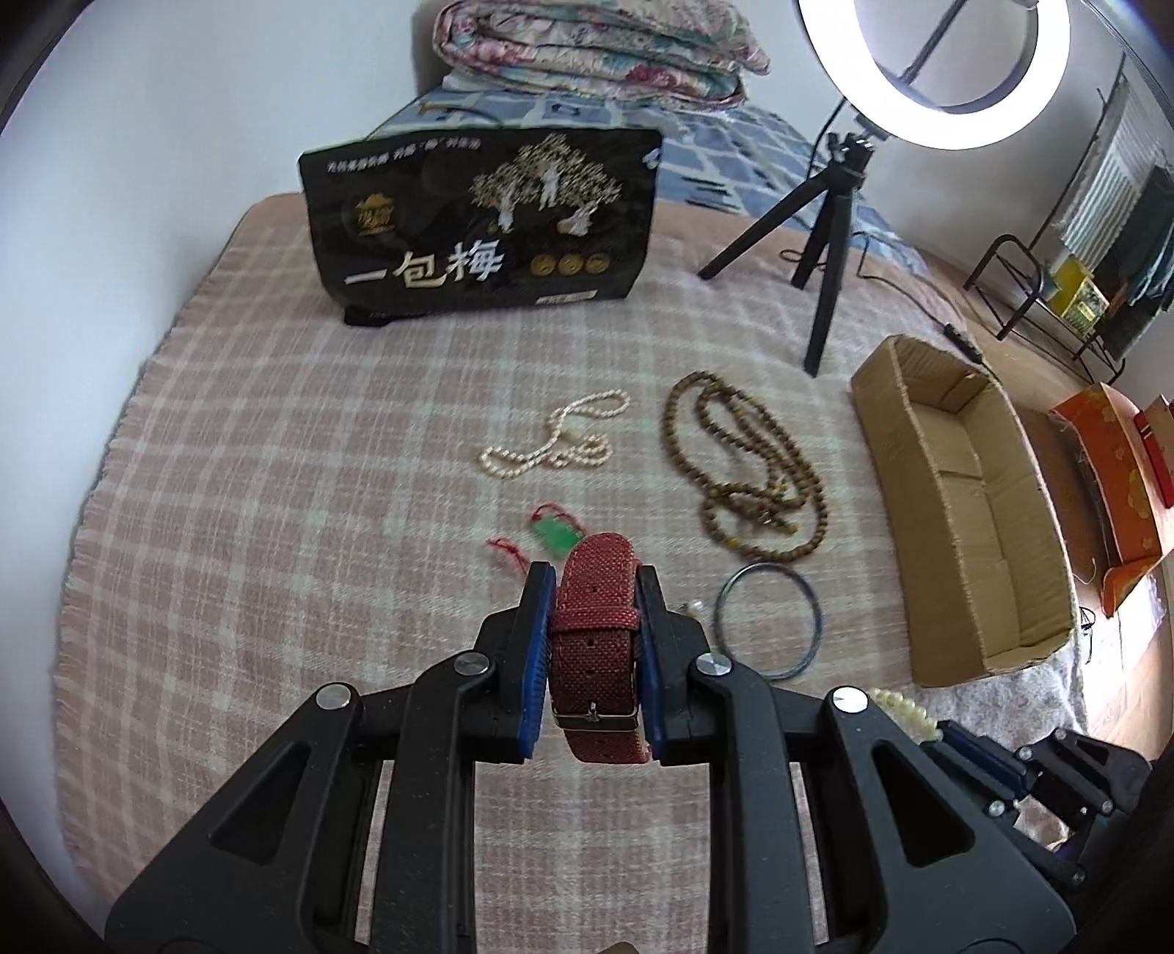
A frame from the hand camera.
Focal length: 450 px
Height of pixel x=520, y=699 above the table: 14.4 cm
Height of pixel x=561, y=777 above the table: 0.0 cm
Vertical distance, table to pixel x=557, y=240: 5.7 cm
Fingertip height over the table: 10.1 cm
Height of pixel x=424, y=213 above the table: 8.5 cm
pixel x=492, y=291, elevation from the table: 1.8 cm
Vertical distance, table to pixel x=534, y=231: 6.4 cm
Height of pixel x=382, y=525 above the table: 0.0 cm
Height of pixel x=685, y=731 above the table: 15.2 cm
